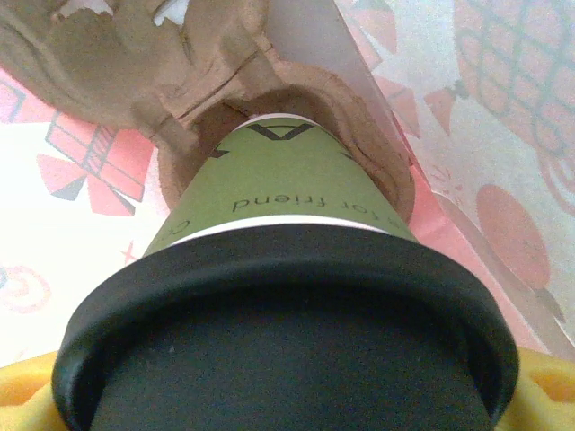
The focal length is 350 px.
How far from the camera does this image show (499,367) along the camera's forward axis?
0.065 meters

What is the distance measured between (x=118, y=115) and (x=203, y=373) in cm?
14.2

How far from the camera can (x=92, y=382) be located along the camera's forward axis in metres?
0.065

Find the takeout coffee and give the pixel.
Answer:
(279,189)

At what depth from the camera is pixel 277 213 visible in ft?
0.251

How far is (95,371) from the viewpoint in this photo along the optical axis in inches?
2.53

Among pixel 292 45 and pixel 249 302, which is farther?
pixel 292 45

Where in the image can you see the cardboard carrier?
(181, 82)

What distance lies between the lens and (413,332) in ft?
0.205

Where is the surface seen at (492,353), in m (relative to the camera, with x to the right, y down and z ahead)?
(0.038, 0.025, 0.065)

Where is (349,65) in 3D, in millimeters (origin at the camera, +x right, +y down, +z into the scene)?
(31, -77, 175)

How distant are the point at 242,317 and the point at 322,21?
0.152 metres

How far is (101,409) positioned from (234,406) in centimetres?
2.3

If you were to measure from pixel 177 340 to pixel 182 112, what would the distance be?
0.407 feet

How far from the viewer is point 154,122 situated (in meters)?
0.164

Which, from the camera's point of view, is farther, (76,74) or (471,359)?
(76,74)

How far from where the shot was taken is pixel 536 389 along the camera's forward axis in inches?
2.48

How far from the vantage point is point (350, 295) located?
0.063 metres
